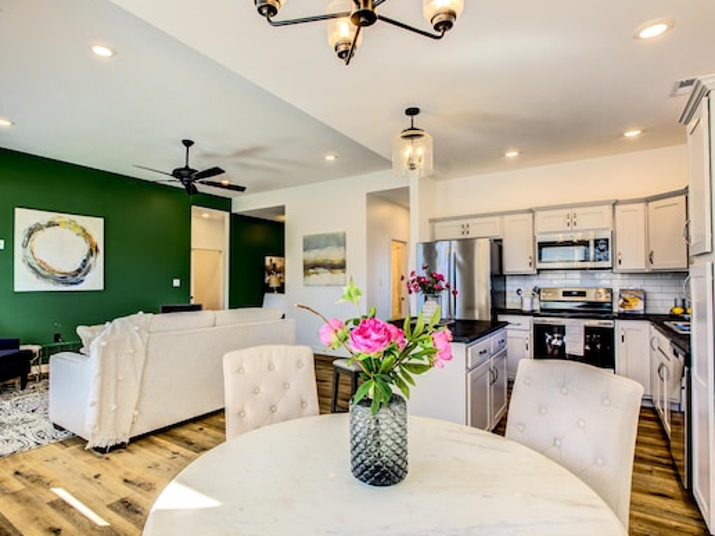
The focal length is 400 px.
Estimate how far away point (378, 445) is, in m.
1.036
